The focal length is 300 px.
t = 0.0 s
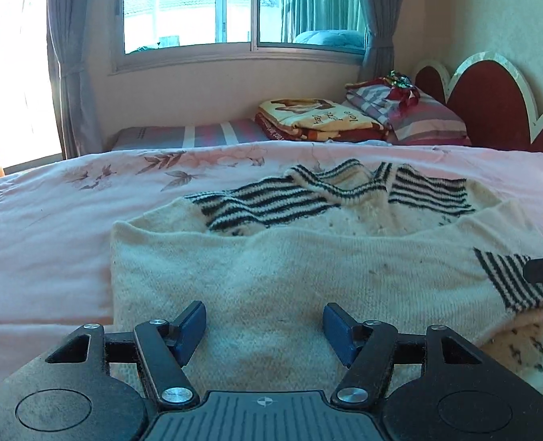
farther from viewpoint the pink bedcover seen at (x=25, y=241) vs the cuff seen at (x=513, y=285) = The pink bedcover
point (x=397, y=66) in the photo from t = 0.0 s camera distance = 182.2 cm
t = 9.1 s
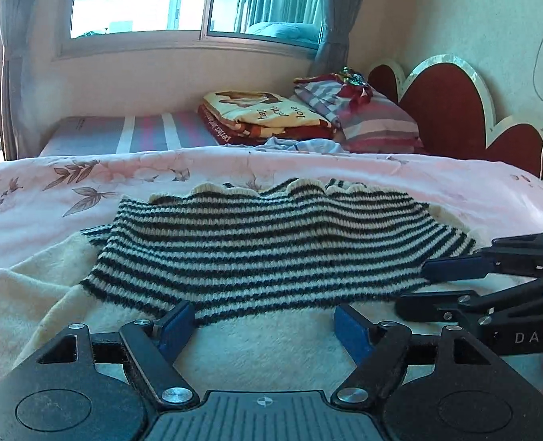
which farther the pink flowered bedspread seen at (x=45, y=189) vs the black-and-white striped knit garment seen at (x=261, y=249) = The pink flowered bedspread
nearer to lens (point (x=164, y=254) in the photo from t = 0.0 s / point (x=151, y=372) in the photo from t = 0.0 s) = Point (x=151, y=372) in the photo from t = 0.0 s
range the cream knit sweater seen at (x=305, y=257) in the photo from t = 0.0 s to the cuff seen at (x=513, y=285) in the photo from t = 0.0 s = 17.2 cm
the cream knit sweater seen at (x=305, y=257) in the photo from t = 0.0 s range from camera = 19.0 cm
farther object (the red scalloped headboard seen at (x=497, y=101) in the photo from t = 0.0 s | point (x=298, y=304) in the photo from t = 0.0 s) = The red scalloped headboard seen at (x=497, y=101) in the photo from t = 0.0 s
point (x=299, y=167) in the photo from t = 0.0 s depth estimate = 33.4 cm
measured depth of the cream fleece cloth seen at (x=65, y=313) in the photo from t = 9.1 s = 12.3 cm
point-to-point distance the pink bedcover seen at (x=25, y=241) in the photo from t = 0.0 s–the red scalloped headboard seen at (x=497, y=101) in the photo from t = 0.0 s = 191.7 cm
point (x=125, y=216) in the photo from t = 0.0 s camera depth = 26.6 cm
